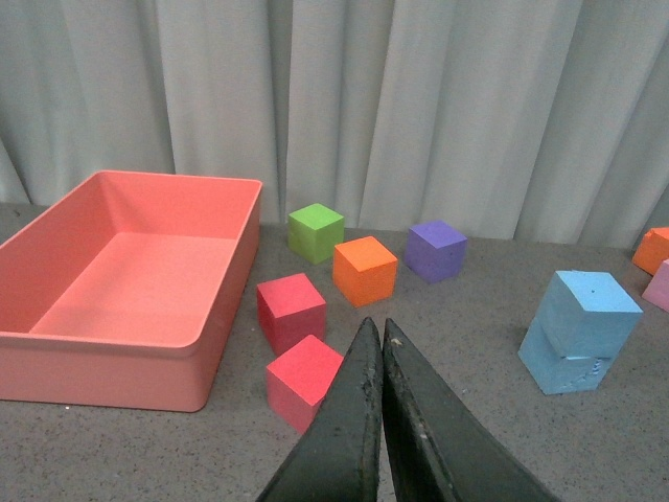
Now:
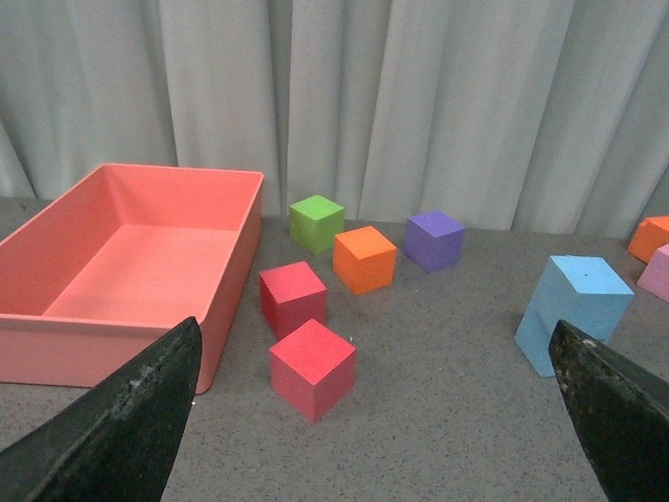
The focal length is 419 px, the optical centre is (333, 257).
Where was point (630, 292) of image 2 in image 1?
[638, 309]
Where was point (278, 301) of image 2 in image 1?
[276, 316]
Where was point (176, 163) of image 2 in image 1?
[173, 169]
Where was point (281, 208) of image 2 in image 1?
[280, 216]
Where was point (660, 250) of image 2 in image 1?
[666, 262]
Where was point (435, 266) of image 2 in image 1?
[436, 277]
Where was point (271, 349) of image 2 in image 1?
[268, 367]
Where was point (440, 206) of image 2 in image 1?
[442, 215]
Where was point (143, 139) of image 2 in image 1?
[140, 145]
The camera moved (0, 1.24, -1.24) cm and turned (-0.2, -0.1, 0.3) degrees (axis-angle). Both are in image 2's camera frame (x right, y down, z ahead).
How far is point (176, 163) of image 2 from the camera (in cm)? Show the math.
Match in image 1: (173, 169)
Lens distortion: small
Without the rotation = (173, 169) rotated by (0.2, 0.1, -0.3) degrees = (173, 168)
Parallax in y = 168 - 163 = 5 px, too small to triangulate
Estimated depth ≈ 71.7 cm
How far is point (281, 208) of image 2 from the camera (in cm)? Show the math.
Match in image 1: (280, 216)
Lens distortion: small
Without the rotation = (280, 216) rotated by (0.2, 0.1, -0.3) degrees = (281, 215)
Parallax in y = 215 - 208 = 7 px, too small to triangulate
Estimated depth ≈ 72.6 cm
